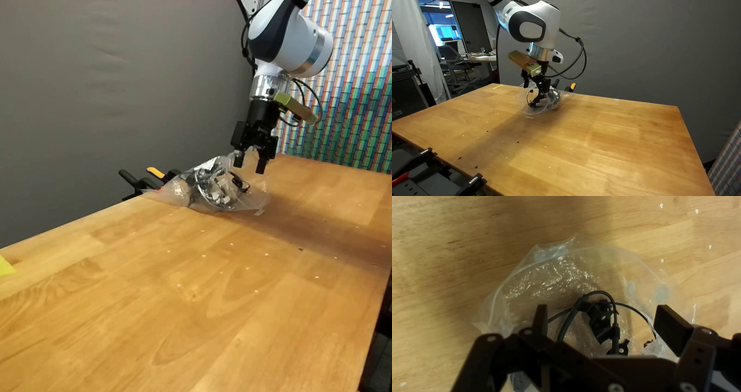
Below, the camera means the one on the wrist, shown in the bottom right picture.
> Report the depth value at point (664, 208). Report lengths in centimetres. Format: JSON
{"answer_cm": 29.7}
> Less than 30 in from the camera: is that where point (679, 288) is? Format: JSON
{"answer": true}
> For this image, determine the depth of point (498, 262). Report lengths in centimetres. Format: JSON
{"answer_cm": 22.8}
